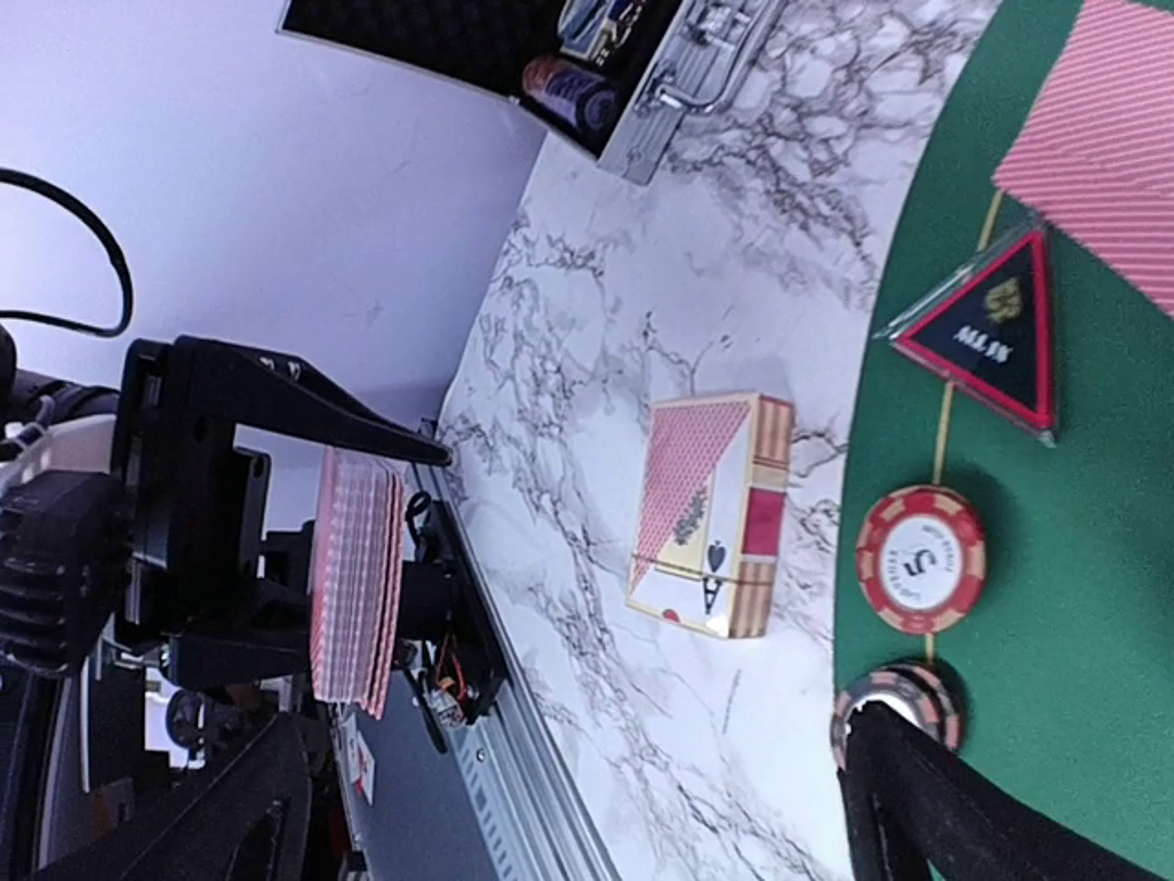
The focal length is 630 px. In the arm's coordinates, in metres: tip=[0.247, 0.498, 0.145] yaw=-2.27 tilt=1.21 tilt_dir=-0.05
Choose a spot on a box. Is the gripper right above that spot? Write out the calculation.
Box: at (719, 450)
Going straight down, the gripper lands at: (923, 695)
Gap right in the picture ≈ -0.065 m
Gap up in the picture ≈ 0.096 m
Picture right, in the arm's axes = (cos(yaw), sin(yaw)) = (cos(-2.27), sin(-2.27)) = (-0.644, -0.765)
Picture up, in the arm's axes = (-sin(yaw), cos(yaw)) = (0.765, -0.644)
Move = gap right × picture right + gap up × picture up = -0.065 × (-0.644, -0.765) + 0.096 × (0.765, -0.644) = (0.115, -0.012) m
Goal = tip + move = (0.247, 0.498) + (0.115, -0.012) = (0.362, 0.486) m
Distance to move = √(0.115² + (-0.012)²) = 0.116 m
Lined up (within 0.02 m)? 0.116 ≥ 0.02, so no
